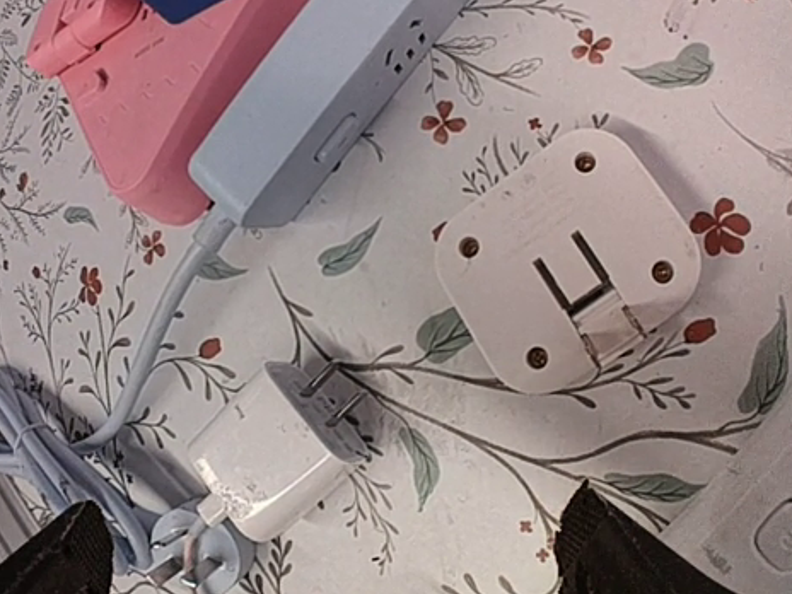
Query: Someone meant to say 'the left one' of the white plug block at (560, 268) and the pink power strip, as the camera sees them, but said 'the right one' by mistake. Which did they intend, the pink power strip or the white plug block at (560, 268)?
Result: the pink power strip
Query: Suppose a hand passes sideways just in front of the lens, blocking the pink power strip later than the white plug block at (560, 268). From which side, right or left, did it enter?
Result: right
